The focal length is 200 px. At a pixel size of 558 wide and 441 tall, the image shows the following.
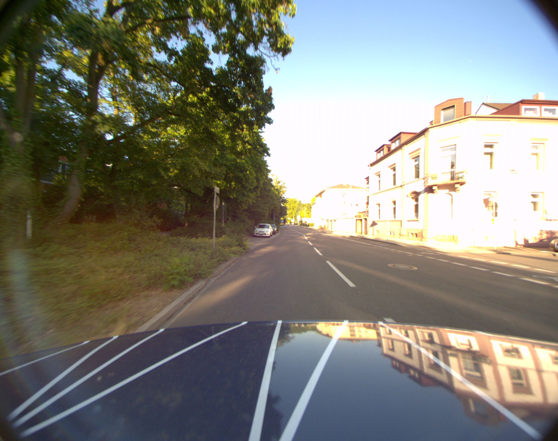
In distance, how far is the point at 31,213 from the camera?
5589 mm

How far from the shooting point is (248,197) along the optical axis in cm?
1491

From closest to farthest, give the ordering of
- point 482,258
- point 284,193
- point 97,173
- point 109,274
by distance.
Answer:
1. point 109,274
2. point 97,173
3. point 482,258
4. point 284,193

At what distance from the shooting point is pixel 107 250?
560cm

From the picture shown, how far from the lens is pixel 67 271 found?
12.6 ft

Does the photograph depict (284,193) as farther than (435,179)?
Yes

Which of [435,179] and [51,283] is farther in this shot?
[435,179]

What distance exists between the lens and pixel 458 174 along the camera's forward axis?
14684mm

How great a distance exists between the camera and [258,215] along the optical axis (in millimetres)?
26934

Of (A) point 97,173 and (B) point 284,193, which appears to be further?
(B) point 284,193

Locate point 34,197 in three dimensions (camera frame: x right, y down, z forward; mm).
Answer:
(-7068, -724, 5637)

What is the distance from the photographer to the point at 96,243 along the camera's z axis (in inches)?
250

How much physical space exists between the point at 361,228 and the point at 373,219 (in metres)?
4.69

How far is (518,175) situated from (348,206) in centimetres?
3679

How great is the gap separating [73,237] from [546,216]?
1076 inches

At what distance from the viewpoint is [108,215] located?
20453 millimetres

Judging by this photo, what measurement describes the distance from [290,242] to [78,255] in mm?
13498

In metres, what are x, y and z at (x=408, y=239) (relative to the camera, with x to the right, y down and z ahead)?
(12.08, 1.63, 18.45)

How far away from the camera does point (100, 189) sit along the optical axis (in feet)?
22.1

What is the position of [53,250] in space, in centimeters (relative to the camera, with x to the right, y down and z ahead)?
(-598, 73, 518)

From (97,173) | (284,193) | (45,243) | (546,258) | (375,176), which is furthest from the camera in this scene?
(284,193)

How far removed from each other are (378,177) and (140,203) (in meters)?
25.3

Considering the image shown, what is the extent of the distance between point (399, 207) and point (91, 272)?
23.0m
